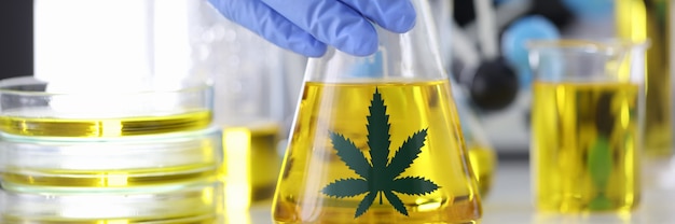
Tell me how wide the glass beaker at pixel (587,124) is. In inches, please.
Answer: 2 inches.
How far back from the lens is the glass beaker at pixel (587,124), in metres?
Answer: 0.87 metres.
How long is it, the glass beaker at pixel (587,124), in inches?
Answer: 4 inches.
